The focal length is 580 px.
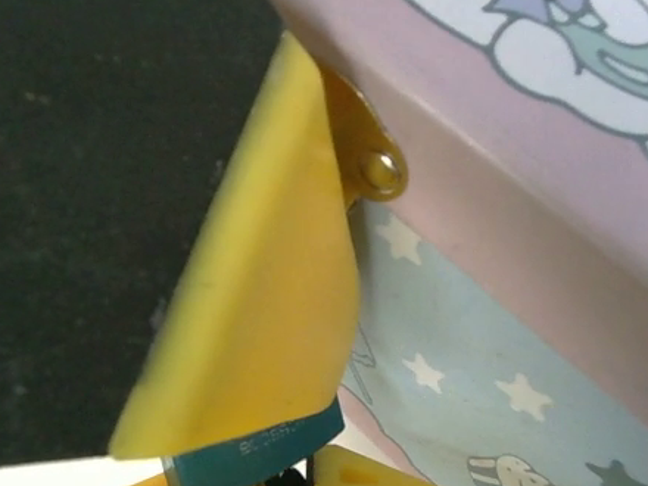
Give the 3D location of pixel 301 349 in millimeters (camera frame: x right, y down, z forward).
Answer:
(-3, 12, 66)

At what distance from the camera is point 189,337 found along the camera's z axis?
5.0 cm

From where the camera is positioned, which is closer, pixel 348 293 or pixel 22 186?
pixel 22 186

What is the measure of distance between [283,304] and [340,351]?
17 millimetres

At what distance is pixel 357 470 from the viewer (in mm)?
80

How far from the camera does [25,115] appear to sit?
38 millimetres

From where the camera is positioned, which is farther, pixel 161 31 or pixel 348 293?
pixel 348 293

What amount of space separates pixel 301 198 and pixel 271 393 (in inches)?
0.86

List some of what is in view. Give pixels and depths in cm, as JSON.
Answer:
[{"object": "small teal-blue metal padlock", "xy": [252, 454], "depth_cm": 6.9}]

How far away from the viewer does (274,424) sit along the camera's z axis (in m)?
0.068

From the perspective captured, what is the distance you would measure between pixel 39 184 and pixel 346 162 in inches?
1.81

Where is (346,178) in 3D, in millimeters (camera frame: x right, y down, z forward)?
(3, -9, 81)

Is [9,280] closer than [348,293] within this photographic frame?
Yes

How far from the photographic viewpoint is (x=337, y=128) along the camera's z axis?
0.246 ft

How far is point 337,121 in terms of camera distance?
74 mm

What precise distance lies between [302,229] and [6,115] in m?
0.033

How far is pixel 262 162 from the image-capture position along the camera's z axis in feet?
0.184

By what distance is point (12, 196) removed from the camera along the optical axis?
3.8cm
